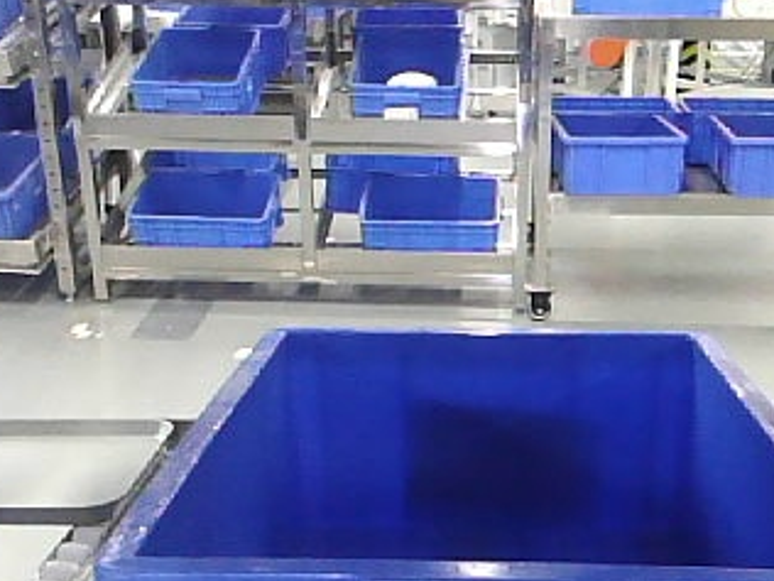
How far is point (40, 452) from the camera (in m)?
1.179
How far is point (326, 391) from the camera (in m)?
0.966
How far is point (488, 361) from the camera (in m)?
0.959
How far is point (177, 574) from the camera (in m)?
0.513
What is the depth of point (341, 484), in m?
0.988
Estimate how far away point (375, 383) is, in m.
0.966
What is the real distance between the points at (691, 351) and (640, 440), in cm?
8.2
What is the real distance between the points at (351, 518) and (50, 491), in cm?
29.2
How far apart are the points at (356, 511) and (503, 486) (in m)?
0.123
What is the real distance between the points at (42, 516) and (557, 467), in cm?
43.4
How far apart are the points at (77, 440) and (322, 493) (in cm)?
36.0
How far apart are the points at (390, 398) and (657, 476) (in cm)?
22.5
